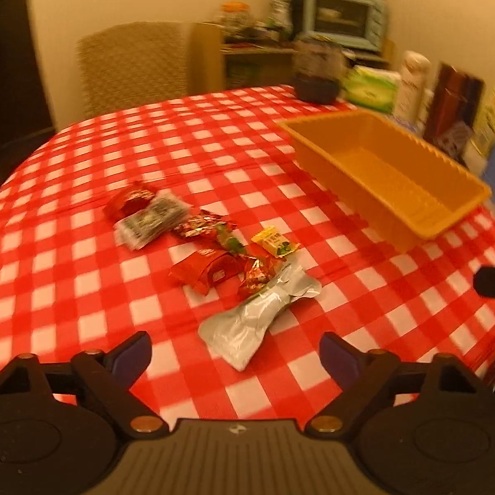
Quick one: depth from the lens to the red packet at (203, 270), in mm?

276 millimeters

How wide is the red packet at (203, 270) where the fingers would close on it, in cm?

3.7 centimeters

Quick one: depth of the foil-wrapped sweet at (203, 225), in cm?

33.1 centimeters

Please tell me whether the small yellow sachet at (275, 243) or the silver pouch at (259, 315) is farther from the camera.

The small yellow sachet

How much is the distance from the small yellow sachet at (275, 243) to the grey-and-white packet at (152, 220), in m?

0.135 meters

